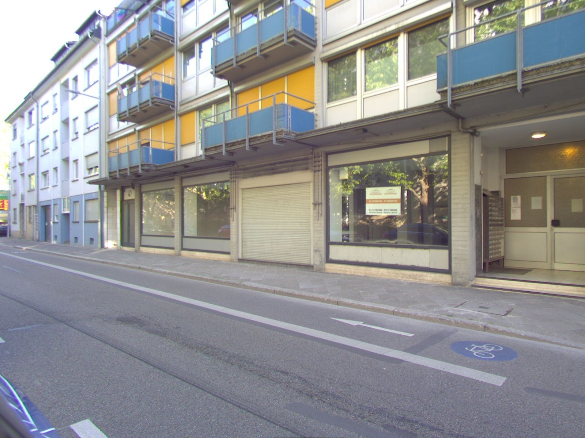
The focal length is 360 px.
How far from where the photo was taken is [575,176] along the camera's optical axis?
8.30m

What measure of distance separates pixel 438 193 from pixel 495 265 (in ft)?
25.7

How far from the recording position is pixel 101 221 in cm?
2207

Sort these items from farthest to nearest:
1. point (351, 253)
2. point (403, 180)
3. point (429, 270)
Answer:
point (403, 180)
point (351, 253)
point (429, 270)

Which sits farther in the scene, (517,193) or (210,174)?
(210,174)

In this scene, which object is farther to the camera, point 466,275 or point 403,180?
point 403,180

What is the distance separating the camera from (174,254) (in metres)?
16.0

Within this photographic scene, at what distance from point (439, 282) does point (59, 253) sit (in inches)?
829

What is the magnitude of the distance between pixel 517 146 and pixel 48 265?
16828mm

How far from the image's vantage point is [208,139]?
38.8 feet

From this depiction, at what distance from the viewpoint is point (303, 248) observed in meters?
11.0

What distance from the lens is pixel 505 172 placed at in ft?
30.6

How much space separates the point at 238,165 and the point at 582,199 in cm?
1003

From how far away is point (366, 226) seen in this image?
19.4m

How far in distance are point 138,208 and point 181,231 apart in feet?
13.7

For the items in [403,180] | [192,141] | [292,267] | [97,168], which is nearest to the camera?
[292,267]

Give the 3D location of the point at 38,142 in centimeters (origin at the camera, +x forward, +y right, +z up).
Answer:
(3236, -2181, 646)

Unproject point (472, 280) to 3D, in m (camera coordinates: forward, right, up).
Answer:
(7.61, 3.82, -1.28)

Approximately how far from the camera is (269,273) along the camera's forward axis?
1048 centimetres

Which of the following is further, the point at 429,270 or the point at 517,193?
the point at 517,193

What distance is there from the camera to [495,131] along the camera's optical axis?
7.78 m

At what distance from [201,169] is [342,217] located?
648 cm

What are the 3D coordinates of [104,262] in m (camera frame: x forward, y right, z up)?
(15.54, -7.83, -1.77)
